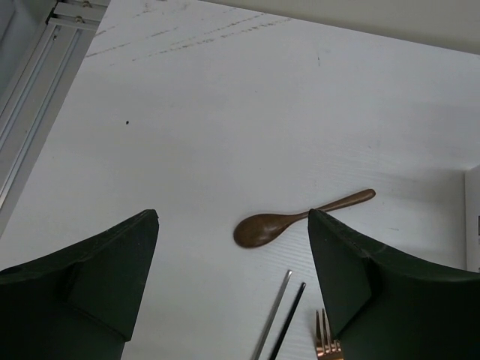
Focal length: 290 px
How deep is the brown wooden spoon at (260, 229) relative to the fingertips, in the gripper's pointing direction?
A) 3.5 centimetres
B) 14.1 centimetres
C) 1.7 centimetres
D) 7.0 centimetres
D
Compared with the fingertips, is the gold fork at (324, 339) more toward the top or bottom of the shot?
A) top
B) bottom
B
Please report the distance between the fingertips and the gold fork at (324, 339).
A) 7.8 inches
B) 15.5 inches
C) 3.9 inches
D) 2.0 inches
A
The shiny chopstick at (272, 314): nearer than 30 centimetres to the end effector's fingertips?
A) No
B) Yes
B
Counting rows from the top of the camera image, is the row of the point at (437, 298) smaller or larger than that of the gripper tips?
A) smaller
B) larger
B
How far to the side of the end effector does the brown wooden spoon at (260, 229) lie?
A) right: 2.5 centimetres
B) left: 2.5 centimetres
A
